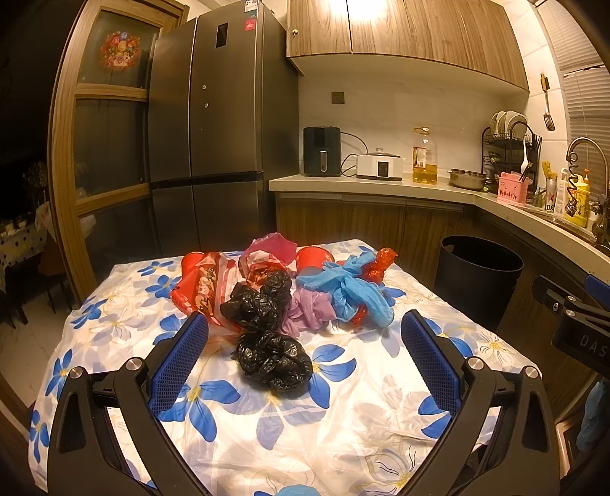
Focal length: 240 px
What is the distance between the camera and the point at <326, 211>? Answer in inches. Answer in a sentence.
The point at <326, 211> has a depth from the camera of 41.7 in.
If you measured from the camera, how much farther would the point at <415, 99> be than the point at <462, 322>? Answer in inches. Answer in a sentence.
How much farther the point at <415, 99> is than the point at <462, 322> from the camera: 34.4 in.
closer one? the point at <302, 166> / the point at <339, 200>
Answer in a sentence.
Of the point at <302, 166> and the point at <339, 200>, the shallower in depth is the point at <339, 200>.
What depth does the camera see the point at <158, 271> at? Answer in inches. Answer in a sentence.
The scene depth at the point at <158, 271> is 19.4 in.
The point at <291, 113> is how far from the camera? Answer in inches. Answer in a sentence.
The camera sees the point at <291, 113> at a depth of 49.8 in.
